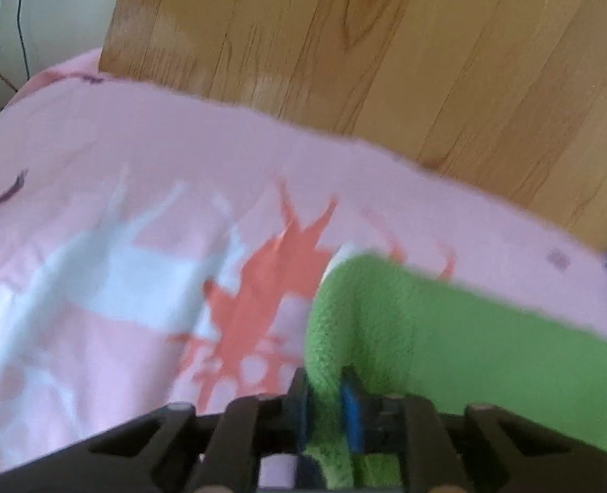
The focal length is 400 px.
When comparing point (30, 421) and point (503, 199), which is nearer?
point (30, 421)

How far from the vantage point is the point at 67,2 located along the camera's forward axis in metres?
0.366

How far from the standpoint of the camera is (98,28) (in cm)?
38.8

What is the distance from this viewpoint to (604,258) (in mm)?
474

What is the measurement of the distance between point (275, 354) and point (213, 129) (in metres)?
0.250

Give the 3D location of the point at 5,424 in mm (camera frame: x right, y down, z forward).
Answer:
(-138, 76, 129)

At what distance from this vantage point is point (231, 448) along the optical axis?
0.228ft

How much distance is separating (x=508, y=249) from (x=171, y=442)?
16.10 inches

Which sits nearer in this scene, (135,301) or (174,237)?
(135,301)

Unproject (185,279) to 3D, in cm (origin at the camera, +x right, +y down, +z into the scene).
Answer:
(-6.9, 1.8, 22.5)

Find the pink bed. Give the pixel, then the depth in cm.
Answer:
(106,250), 22.1 cm

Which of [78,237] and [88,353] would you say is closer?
[88,353]

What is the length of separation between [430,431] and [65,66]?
50.1 cm

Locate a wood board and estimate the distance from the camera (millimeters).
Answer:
[427,36], 371 millimeters

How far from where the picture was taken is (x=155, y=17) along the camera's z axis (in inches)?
14.67

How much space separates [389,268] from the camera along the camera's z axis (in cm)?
19.4

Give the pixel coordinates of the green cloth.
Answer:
(506, 345)

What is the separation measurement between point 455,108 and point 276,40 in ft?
0.713

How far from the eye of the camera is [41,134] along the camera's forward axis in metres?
0.284

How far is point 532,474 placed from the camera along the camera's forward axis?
0.179 feet
